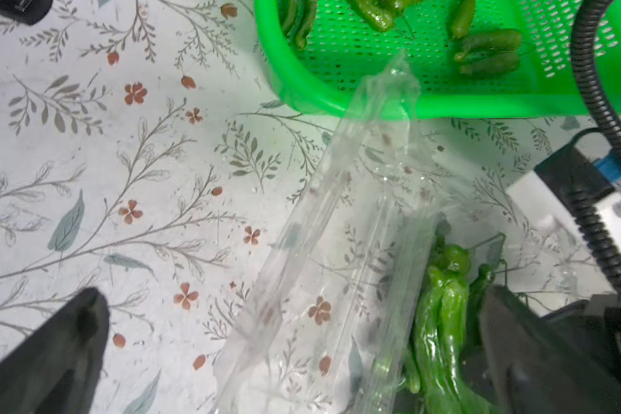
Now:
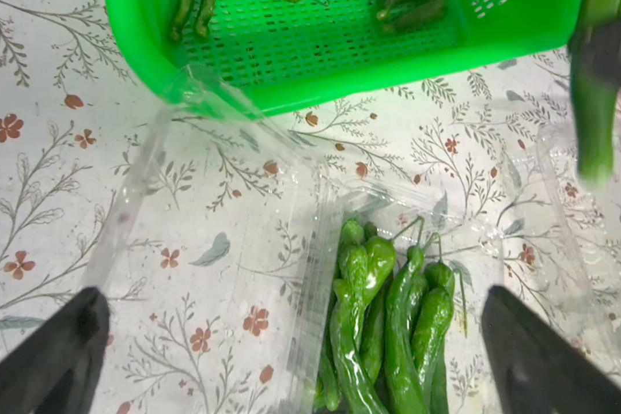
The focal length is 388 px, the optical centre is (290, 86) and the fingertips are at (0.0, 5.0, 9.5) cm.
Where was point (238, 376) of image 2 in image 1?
[300, 358]
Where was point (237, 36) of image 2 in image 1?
[327, 53]
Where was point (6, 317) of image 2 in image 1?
[115, 254]
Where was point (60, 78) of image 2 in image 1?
[179, 60]
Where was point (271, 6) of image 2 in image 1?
[360, 32]
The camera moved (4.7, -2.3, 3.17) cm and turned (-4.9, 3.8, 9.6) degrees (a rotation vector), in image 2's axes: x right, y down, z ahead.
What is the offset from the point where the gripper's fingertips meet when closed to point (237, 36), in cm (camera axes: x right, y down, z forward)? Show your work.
Match in image 1: (327, 53)
Lens distortion: small
With the camera's turn undone = (327, 53) rotated by (4.9, -3.8, -9.6) degrees = (293, 16)
Parallax in x = 293 - 237 = 56 px
Pixels from centre = 293 - 290 = 3 px
Depth = (focal length * move right - pixels from centre * move ahead) / parallax = (388 * 4.7 - 3 * 3.17) / 56 = (1823.6 - 9.51) / 56 = 1814.09 / 56 = 32.4 cm
Right of the camera ~ -4.4 cm
Down from the camera ~ -3.9 cm
Offset = (right, down, depth) - fingertips = (-4.4, -3.9, 32.4) - (0.0, 5.0, 9.5) = (-4.4, -8.9, 22.9) cm
Is that point where the fingertips would close? no
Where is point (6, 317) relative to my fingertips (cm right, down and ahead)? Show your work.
Match in image 1: (115, 254)
Lens distortion: small
With the camera's turn undone = (115, 254) rotated by (4.9, -3.8, -9.6) degrees = (118, 249)
Parallax in x = 118 - 6 = 112 px
Pixels from centre = 118 - 290 = -172 px
Depth = (focal length * move right - pixels from centre * move ahead) / parallax = (388 * 4.7 - (-172) * 3.17) / 112 = (1823.6 - (-545.24)) / 112 = 2368.84 / 112 = 21.2 cm
Right of the camera ~ -15.6 cm
Down from the camera ~ 11.9 cm
Offset = (right, down, depth) - fingertips = (-15.6, 11.9, 21.2) - (0.0, 5.0, 9.5) = (-15.6, 6.9, 11.7) cm
Is that point where the fingertips would close? no
